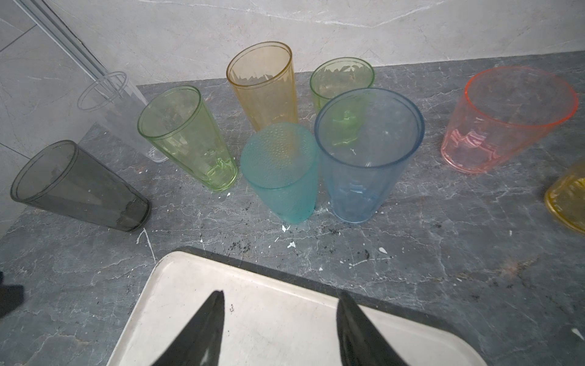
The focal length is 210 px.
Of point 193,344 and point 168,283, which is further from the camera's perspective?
point 168,283

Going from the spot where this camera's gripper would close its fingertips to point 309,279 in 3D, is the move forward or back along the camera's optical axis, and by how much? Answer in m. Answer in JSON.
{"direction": "forward", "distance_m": 0.155}

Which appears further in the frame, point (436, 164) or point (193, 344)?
point (436, 164)

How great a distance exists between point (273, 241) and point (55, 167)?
0.307 meters

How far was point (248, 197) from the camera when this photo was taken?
327mm

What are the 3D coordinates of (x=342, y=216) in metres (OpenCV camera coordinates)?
(0.080, 0.040, 0.257)

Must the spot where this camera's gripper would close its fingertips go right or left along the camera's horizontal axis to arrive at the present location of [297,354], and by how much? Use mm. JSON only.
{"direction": "right", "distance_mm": 21}

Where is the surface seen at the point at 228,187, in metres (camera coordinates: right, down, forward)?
(-0.086, 0.006, 0.345)

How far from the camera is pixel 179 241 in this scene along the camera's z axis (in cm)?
31.8

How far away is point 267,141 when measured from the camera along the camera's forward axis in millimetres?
220

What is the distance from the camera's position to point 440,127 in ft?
1.006

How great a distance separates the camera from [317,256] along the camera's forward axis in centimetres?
26.0

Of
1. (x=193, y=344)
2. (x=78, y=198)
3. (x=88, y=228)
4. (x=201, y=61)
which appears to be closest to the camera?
(x=193, y=344)

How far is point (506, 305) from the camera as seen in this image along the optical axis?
0.198 m

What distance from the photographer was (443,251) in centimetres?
23.1

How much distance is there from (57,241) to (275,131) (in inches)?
18.25

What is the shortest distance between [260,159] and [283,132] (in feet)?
0.127

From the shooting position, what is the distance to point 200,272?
28.2 cm

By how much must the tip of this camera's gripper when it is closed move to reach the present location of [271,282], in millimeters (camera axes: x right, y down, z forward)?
(-8, 63, 155)

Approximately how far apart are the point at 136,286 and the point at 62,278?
0.499 ft

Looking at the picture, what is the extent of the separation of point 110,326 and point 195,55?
0.533 m

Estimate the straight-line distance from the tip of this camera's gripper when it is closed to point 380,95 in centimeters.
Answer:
17.6

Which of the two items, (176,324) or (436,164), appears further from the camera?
(436,164)

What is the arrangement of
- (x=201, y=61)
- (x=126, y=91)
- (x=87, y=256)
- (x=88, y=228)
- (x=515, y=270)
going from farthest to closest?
(x=201, y=61)
(x=88, y=228)
(x=87, y=256)
(x=126, y=91)
(x=515, y=270)

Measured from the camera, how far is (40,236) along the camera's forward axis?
1.308ft

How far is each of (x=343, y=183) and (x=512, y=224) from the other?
217mm

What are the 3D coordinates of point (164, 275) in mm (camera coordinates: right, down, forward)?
(-164, 123, 293)
